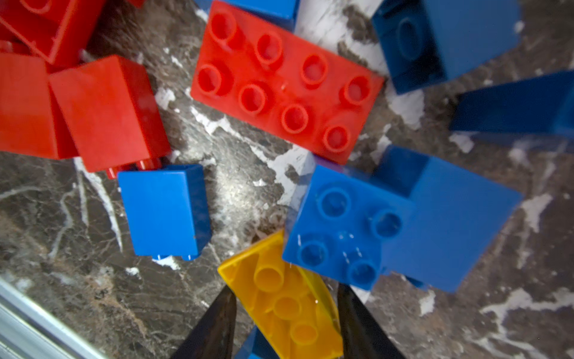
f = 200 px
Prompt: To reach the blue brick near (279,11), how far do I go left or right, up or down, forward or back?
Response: Left: 0.1 in, up: 4.1 in, forward: 0.9 in.

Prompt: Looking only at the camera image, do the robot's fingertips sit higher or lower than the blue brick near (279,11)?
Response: Lower.

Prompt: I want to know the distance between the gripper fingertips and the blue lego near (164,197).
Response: About 2.7 in.

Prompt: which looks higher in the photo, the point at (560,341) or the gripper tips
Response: The gripper tips.

